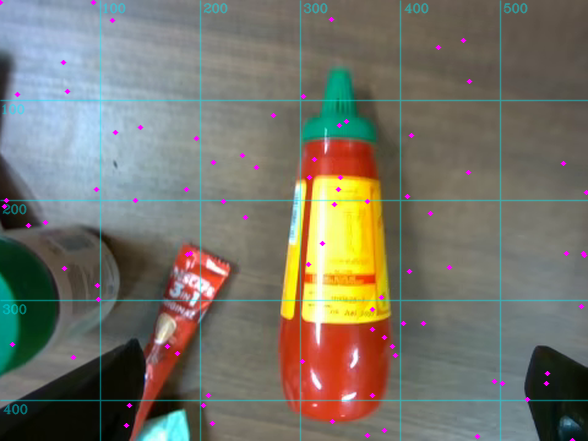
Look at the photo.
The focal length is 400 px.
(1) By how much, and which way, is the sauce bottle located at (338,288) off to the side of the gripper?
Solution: right: 0.1 centimetres
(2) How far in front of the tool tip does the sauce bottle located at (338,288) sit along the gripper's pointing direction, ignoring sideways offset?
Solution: 9.2 centimetres
